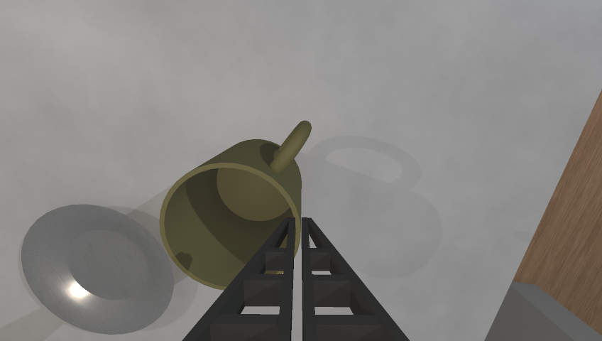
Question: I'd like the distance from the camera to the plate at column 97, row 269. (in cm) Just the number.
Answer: 27.6

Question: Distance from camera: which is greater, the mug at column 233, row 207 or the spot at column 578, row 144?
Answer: spot at column 578, row 144

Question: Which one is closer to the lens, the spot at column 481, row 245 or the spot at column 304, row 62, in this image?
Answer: spot at column 304, row 62

